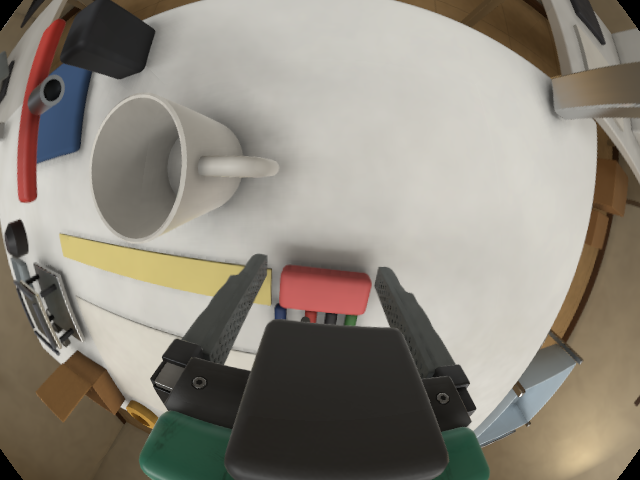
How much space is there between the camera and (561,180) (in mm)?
175

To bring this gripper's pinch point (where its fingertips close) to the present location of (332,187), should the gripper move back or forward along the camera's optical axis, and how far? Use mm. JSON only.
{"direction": "forward", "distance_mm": 21}

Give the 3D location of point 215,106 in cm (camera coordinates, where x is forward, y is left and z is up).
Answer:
(16.6, 9.3, 11.8)

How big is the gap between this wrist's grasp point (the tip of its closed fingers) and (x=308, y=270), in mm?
31

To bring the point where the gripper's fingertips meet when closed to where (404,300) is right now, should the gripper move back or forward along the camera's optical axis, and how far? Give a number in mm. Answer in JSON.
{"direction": "back", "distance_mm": 48}

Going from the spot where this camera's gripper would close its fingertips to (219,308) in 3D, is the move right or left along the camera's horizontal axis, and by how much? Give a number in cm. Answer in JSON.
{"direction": "left", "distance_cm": 4.7}

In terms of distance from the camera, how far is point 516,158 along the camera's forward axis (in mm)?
173

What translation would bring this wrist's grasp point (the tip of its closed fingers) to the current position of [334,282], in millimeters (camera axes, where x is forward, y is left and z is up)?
(22, -10, -13)

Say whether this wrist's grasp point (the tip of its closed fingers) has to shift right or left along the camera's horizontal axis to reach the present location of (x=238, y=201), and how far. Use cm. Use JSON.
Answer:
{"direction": "left", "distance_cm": 7.3}

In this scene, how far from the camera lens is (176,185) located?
7.10 inches

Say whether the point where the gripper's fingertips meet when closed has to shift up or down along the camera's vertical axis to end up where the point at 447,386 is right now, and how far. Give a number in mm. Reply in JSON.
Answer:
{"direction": "down", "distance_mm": 21}

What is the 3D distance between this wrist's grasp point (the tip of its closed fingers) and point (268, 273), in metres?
0.064

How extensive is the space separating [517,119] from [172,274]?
1.351 feet

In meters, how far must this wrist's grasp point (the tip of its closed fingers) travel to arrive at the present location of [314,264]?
0.041

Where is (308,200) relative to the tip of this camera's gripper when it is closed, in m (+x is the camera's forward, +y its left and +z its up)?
(0.024, 0.011, 0.056)

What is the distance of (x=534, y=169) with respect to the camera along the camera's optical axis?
175mm

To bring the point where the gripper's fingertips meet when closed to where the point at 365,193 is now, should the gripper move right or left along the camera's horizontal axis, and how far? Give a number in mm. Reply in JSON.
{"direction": "right", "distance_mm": 37}

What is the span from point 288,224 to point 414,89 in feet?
0.546

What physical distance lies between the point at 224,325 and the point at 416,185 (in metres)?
0.180

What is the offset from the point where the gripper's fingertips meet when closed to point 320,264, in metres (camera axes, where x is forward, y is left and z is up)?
(0.041, 0.001, 0.001)
